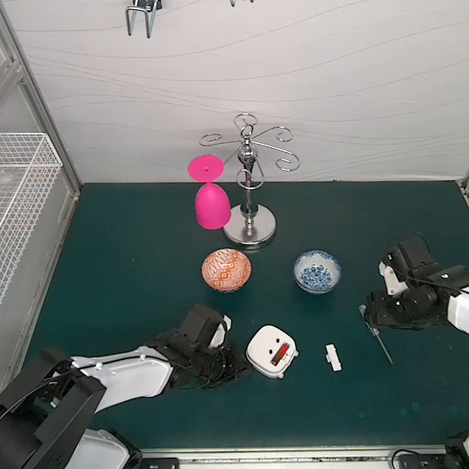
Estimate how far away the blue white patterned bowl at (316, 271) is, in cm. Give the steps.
Endpoints: (316, 249), (316, 293)
Physical size ≈ 10.7 cm
Apparent size = 293 - 249 = 44 px
Focal length ≈ 420 px
Distance from the camera = focal length * physical size / apparent size = 420 * 10.7 / 44 = 102.1 cm
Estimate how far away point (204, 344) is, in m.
0.736
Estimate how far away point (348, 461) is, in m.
0.784
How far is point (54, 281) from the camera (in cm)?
103.0
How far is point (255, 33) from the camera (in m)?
0.927
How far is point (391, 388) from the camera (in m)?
0.864
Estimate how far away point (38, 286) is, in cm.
106.0
